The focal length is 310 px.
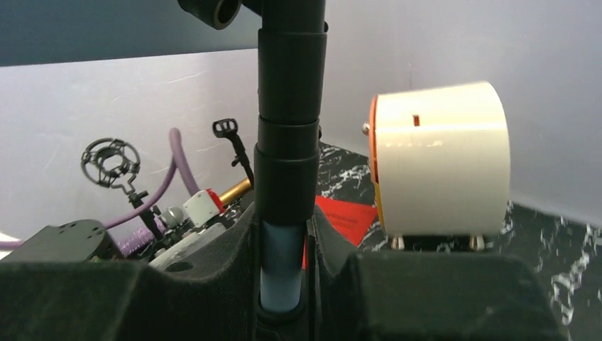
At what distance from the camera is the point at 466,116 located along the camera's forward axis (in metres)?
0.407

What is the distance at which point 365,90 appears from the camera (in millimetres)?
767

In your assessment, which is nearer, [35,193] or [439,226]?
[439,226]

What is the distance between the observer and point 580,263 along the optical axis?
445 millimetres

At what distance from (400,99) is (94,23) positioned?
0.450 metres

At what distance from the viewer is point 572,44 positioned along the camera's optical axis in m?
0.428

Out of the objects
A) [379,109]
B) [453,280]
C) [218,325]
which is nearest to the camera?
[453,280]

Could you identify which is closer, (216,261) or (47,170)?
(216,261)

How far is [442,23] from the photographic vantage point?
1.808 feet

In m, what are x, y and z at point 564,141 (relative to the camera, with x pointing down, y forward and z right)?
(-0.052, 0.487, 0.421)

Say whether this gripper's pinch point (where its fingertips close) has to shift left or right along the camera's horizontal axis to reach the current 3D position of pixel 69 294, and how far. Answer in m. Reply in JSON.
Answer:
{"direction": "left", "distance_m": 0.017}

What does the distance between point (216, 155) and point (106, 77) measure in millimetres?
317

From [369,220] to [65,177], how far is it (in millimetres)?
656

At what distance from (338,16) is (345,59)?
0.324 ft

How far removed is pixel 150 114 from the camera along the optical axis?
2.396 ft

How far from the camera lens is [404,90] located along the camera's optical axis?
26.81 inches

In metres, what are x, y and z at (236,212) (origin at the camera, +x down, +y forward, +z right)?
(0.099, 0.784, -0.165)

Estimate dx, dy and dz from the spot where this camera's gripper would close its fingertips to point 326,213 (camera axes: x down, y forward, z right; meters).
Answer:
(0.071, 0.540, 0.064)

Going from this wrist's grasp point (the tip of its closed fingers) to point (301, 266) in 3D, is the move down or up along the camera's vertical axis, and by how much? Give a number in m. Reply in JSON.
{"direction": "down", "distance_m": 0.023}

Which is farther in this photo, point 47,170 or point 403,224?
point 47,170

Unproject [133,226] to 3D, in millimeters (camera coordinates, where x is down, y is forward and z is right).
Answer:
(135, 773, -424)

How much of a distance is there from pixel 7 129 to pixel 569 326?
37.83 inches

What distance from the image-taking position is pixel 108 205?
2.378 feet

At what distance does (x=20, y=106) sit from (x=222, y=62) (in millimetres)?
432

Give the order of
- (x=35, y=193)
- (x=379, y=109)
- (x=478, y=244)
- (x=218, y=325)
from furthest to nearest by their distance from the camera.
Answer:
(x=35, y=193), (x=478, y=244), (x=379, y=109), (x=218, y=325)

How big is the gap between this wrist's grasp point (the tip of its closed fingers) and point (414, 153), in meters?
0.314

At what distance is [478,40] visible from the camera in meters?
0.518
